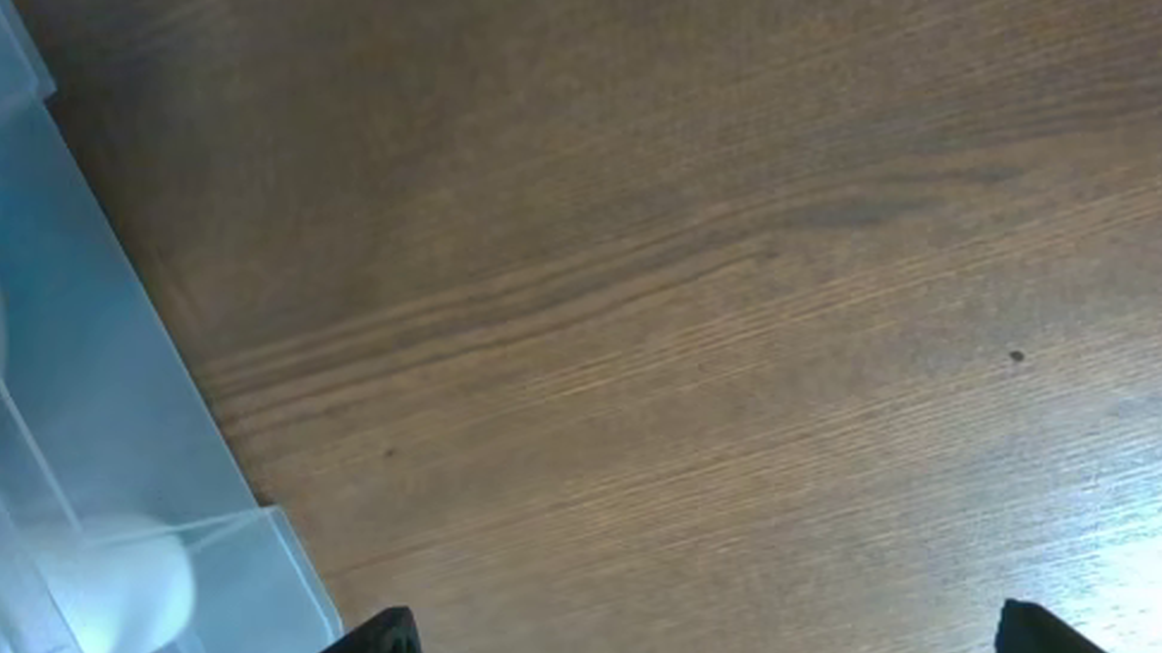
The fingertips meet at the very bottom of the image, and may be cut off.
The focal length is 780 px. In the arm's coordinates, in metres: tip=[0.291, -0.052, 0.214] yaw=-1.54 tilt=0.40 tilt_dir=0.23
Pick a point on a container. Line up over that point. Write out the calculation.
Container: pixel (175, 556)
Where the gripper would land: (740, 430)
Error right in the image ≈ -0.246 m
Error up in the image ≈ -0.058 m
Image right, in the arm's axes = (cos(yaw), sin(yaw)) = (cos(-1.54), sin(-1.54)) = (0.031, -1.000)
Image up, in the arm's axes = (-sin(yaw), cos(yaw)) = (1.000, 0.031)
Move = error right × image right + error up × image up = -0.246 × (0.031, -1.000) + (-0.058) × (1.000, 0.031) = (-0.066, 0.244) m
Target = tip + move = (0.291, -0.052) + (-0.066, 0.244) = (0.225, 0.192) m
Distance to move = √((-0.066)² + 0.244²) = 0.253 m
Lined up before the move (within 0.02 m)? 0.253 ≥ 0.02, so no
